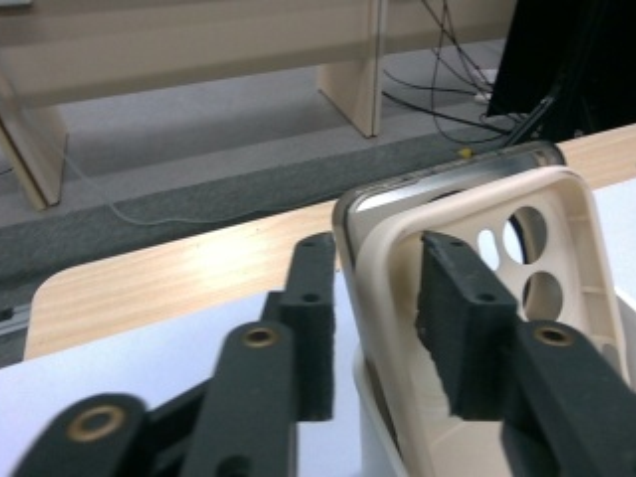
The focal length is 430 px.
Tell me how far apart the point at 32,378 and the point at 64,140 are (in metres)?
1.854

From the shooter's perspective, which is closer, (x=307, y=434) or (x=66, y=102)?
(x=307, y=434)

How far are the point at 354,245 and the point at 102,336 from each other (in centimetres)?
24.8

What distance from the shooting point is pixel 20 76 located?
1.238 meters

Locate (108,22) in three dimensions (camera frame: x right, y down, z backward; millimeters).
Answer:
(-579, -598, -1216)

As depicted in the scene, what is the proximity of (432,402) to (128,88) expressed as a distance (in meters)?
1.473

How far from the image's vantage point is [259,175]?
5.138ft

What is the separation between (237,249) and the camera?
33.8 centimetres

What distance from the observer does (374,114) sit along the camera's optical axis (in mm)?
1673

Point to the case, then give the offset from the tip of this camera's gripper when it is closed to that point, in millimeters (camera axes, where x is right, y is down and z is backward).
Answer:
(587, 249), offset (64, -3, -13)

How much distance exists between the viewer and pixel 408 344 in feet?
0.293

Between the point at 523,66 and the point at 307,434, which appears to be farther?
the point at 523,66

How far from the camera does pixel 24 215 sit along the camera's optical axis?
1.461 metres

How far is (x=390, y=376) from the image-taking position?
0.301 feet

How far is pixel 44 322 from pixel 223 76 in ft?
4.153

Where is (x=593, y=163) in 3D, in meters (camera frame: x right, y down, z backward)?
(0.272, -0.074, -0.407)

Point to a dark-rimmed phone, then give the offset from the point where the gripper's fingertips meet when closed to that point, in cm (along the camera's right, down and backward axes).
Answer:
(440, 181), offset (1.8, -2.3, -0.9)

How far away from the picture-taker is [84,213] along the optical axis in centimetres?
145.4

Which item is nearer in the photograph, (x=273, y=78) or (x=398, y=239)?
(x=398, y=239)
